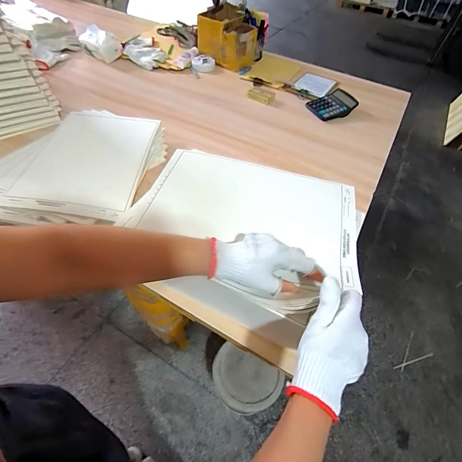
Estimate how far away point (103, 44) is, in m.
1.132
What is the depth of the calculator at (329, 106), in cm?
101.6
